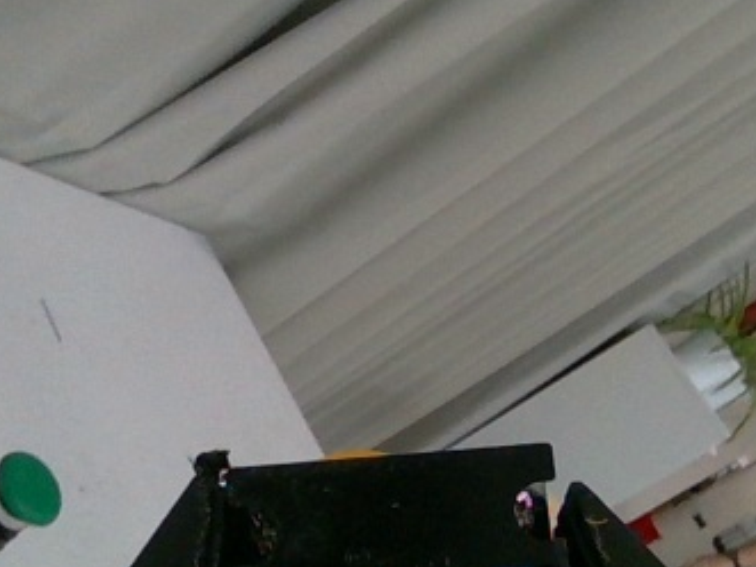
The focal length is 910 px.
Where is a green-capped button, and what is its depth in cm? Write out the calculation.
Location: (30, 494)
Endpoints: (28, 453), (28, 522)
Size in pixels = 522 − 453 = 69 px
True size ≈ 3.2 cm
Depth = focal length × true size ÷ size in pixels = 910 × 3.2 ÷ 69 = 42.2 cm
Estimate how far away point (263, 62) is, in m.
0.76
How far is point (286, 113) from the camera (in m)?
0.87
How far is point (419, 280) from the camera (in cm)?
128.0
